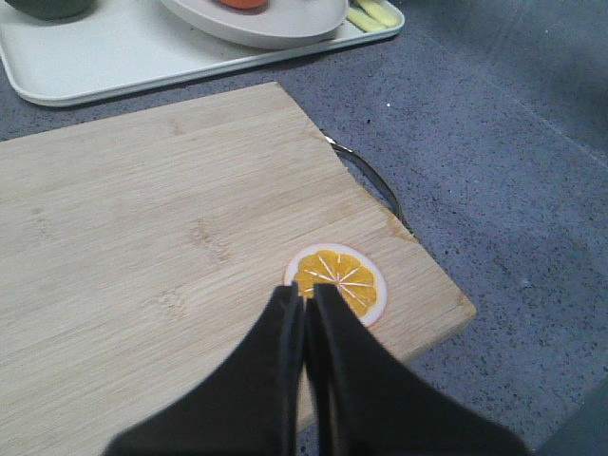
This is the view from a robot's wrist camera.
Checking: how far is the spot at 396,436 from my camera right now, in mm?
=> 60 millimetres
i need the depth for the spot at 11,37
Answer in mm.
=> 397 millimetres
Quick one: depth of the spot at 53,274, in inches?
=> 9.7 inches
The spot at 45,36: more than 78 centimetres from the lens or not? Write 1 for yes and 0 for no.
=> 0
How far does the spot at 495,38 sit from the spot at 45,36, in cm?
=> 45.4 centimetres
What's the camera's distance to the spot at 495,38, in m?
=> 0.523 metres
